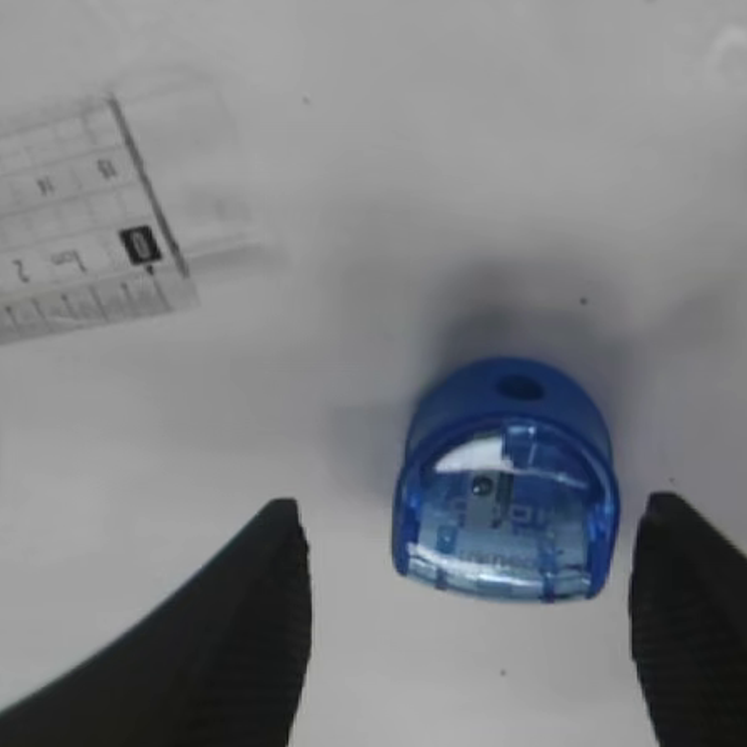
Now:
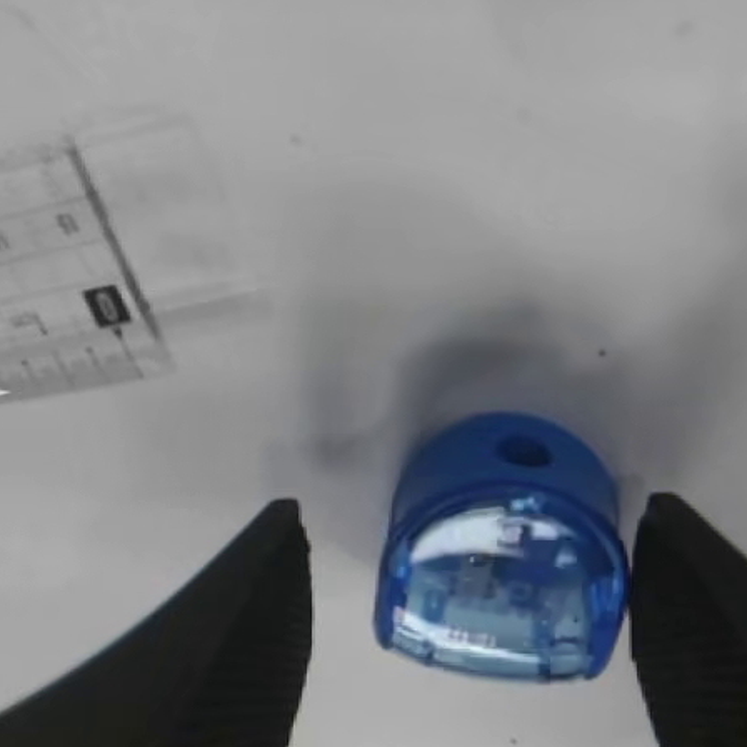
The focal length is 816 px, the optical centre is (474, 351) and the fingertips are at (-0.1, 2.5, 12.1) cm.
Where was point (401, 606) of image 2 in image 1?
[414, 537]
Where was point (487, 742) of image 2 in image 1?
[491, 668]
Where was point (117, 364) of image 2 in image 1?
[148, 298]
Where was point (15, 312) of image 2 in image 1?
[57, 250]
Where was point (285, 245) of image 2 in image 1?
[300, 197]
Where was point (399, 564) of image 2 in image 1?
[411, 493]
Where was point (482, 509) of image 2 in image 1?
[485, 438]
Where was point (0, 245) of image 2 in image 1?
[46, 189]
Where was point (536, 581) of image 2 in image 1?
[536, 504]
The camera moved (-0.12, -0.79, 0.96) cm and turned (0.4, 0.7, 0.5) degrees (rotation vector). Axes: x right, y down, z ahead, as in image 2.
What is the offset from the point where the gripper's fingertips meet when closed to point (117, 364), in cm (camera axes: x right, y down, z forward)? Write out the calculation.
Match in image 1: (148, 298)
Lens distortion: small
With the camera's turn undone = (148, 298) rotated by (-0.4, -0.7, -0.5) degrees = (136, 306)
Parallax in y = 306 - 364 = -58 px
Pixels from centre = 306 - 351 = -45 px
Depth = (focal length * move down - pixels from centre * move ahead) / parallax = (816 * (-0.79) - (-45) * 0.96) / (-58) = (-644.64 - (-43.2)) / (-58) = -601.44 / (-58) = 10.4 cm
Right of the camera = (x - centre x) * depth / focal length = (117 - 474) * 10.4 / 816 = -4.5 cm
Down from the camera = (y - centre y) * depth / focal length = (364 - 351) * 10.4 / 816 = 0.2 cm
Offset = (right, down, depth) - fingertips = (-4.5, 0.2, 10.4) - (-0.1, 2.5, 12.1) = (-4.4, -2.3, -1.7) cm
Between the fingers? no
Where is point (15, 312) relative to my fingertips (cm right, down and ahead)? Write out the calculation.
Match in image 1: (57, 250)
Lens distortion: small
With the camera's turn undone = (57, 250) rotated by (-0.4, -0.7, -0.5) degrees = (44, 259)
Parallax in y = 259 - 312 = -53 px
Pixels from centre = 259 - 351 = -92 px
Depth = (focal length * move down - pixels from centre * move ahead) / parallax = (816 * (-0.79) - (-92) * 0.96) / (-53) = (-644.64 - (-88.32)) / (-53) = -556.32 / (-53) = 10.5 cm
Right of the camera = (x - centre x) * depth / focal length = (15 - 474) * 10.5 / 816 = -5.9 cm
Down from the camera = (y - centre y) * depth / focal length = (312 - 351) * 10.5 / 816 = -0.5 cm
Offset = (right, down, depth) - fingertips = (-5.9, -0.5, 10.5) - (-0.1, 2.5, 12.1) = (-5.8, -3.0, -1.6) cm
Between the fingers? no
